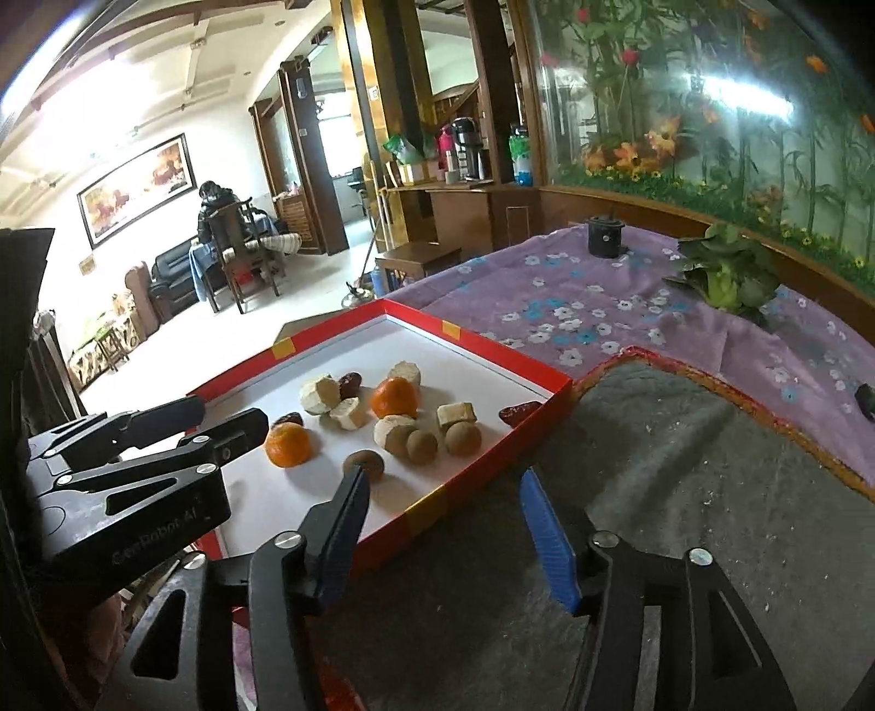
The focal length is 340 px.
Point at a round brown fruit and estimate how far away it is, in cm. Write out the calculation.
Location: (366, 455)
Opposite edges: (346, 458), (384, 471)
Apparent size = sqrt((384 - 346)^2 + (471 - 458)^2) = 40 px
Actual size ≈ 2.4 cm
Depth = focal length * actual size / apparent size = 340 * 2.4 / 40 = 20.4 cm
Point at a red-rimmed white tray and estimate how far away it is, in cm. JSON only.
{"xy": [463, 366], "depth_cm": 29.5}
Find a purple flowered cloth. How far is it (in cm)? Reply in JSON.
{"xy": [569, 307], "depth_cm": 36.7}
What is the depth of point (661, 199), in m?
0.936
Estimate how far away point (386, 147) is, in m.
1.588
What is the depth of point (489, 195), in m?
1.334
